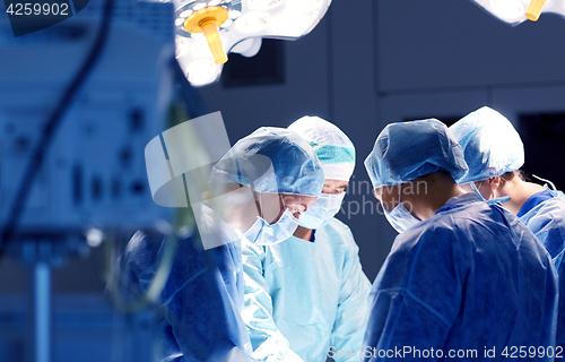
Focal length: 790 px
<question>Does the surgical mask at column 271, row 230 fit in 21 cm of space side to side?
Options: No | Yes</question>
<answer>Yes</answer>
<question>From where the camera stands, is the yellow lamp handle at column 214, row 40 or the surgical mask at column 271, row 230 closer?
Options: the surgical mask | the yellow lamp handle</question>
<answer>the yellow lamp handle</answer>
